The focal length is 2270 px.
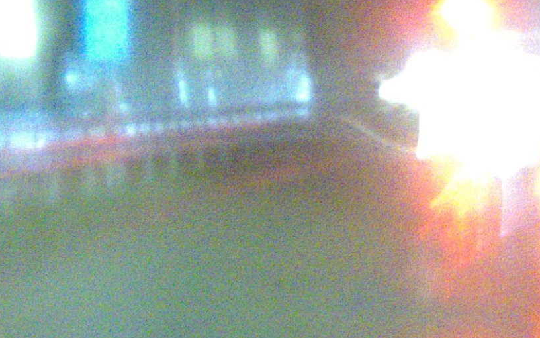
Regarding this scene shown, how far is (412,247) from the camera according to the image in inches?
875

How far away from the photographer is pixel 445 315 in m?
16.2

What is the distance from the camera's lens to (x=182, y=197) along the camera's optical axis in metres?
26.7

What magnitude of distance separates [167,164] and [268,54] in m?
1.93

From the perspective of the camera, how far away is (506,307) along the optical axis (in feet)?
53.7

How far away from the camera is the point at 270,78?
29.5 m

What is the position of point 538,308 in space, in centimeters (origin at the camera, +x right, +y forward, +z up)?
(194, 1656, -100)

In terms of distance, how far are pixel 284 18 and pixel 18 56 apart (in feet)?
11.4

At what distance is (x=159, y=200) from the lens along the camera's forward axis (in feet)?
87.3

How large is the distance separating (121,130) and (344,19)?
23835 mm

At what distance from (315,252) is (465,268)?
1712 mm

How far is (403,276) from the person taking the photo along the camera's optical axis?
1902 centimetres

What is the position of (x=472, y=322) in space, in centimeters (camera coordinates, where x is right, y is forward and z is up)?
(140, 1585, -106)

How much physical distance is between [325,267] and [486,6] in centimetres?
4799

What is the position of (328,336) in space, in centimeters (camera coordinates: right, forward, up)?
(37, 1454, -106)

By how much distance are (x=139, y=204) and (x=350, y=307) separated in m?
9.40

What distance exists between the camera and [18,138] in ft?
96.5

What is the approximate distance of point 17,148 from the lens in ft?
96.1
